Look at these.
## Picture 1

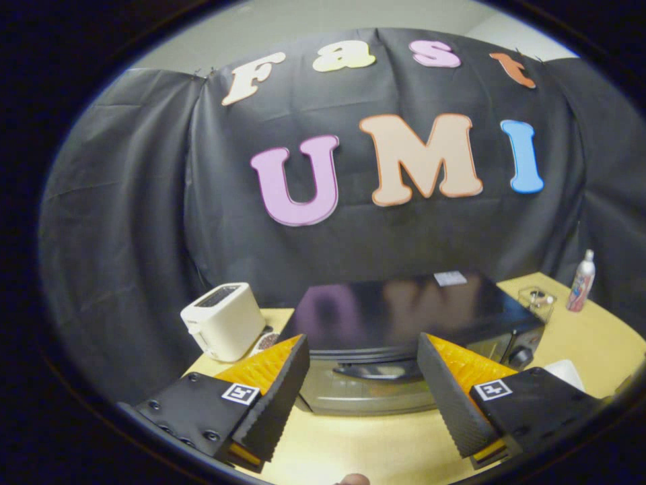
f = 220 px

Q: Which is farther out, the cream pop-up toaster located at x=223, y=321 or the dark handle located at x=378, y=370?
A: the cream pop-up toaster
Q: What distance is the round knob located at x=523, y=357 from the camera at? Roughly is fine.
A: 138 millimetres
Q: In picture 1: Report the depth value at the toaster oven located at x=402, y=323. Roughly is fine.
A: 244 millimetres
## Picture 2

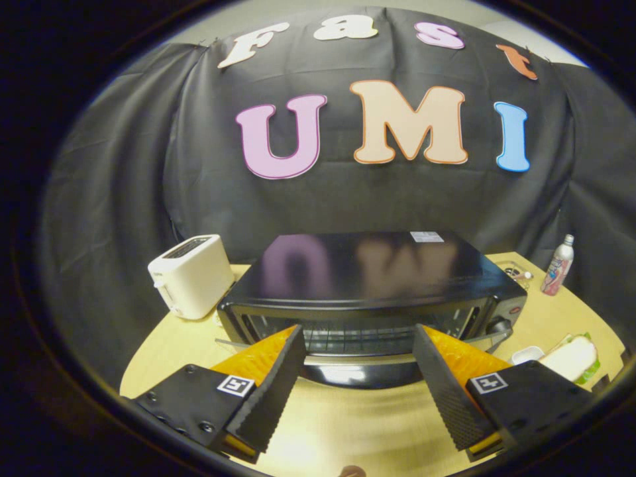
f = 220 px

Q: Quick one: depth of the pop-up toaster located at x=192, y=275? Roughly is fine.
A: 402 millimetres
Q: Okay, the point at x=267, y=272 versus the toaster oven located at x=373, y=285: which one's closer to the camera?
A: the toaster oven located at x=373, y=285
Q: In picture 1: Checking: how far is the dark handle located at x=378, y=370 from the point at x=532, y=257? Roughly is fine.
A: 813 millimetres
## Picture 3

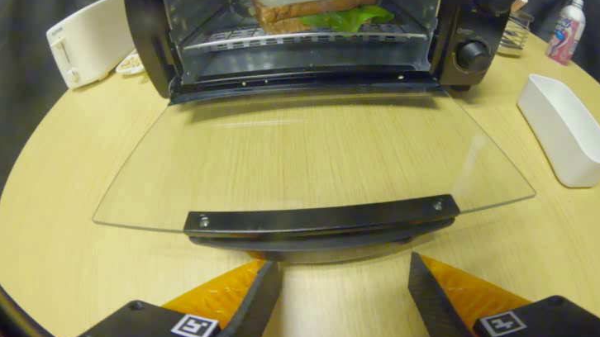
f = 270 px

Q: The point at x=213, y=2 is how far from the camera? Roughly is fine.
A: 270 millimetres
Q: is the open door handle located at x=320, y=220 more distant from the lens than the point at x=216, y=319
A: yes
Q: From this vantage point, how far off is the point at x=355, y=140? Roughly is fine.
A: 216 millimetres
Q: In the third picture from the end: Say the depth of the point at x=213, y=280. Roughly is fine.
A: 840 millimetres
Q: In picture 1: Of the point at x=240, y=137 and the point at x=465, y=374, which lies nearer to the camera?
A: the point at x=465, y=374
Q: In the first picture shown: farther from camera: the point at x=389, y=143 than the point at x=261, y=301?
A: no
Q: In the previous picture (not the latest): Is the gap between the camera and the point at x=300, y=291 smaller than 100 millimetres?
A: no
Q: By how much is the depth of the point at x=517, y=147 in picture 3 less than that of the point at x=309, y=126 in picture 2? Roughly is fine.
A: 362 millimetres
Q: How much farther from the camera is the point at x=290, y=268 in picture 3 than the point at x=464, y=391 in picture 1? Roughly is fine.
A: 98 millimetres
